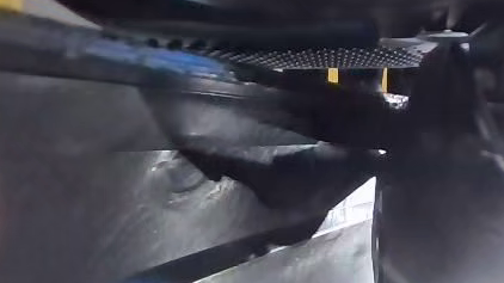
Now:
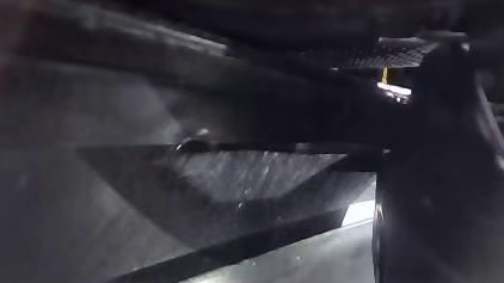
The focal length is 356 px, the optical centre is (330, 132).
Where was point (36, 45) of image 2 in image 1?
moved
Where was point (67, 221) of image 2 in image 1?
moved
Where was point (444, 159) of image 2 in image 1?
on the gripper
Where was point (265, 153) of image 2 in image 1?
moved
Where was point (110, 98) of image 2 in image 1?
moved
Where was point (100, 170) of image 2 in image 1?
moved
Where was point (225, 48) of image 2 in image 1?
moved
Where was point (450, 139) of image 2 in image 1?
on the gripper
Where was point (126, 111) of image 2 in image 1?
moved
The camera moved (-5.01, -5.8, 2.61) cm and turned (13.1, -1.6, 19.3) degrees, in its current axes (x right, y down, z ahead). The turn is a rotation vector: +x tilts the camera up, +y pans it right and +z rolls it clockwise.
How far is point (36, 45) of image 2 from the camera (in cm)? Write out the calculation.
Same point in image 1: it moved, so can't triangulate
Depth by eye: about 5.3 cm
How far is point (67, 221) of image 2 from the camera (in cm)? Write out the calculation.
Same point in image 1: it moved, so can't triangulate
Depth by eye: about 6.3 cm
